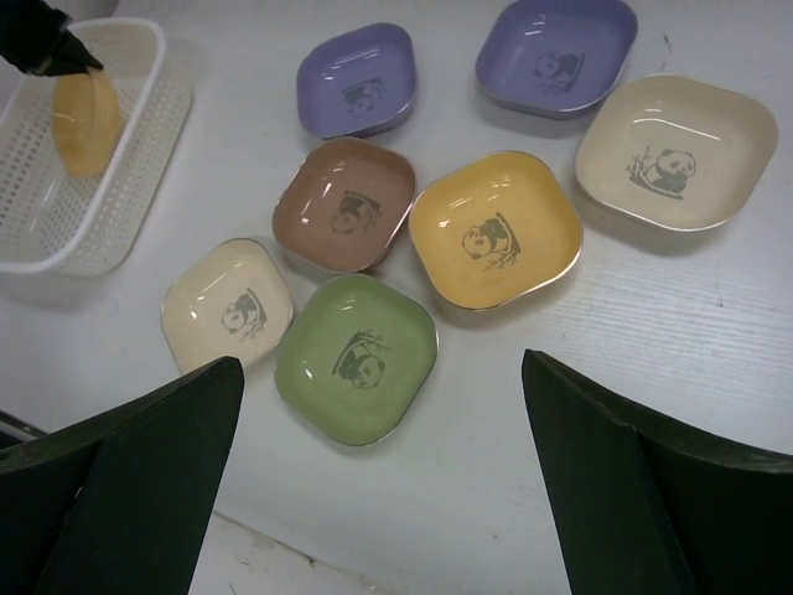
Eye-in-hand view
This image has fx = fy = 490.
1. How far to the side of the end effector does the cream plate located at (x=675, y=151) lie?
Right by 26.2 centimetres
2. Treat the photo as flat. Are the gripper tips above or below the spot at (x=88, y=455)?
Above
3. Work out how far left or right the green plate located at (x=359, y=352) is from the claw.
Left by 3.2 centimetres
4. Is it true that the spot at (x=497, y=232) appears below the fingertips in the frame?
No
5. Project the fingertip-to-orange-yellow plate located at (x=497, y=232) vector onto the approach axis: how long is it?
27.6 centimetres
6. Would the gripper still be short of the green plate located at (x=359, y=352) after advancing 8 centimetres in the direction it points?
Yes
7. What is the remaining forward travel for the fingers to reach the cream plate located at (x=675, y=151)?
31.0 centimetres
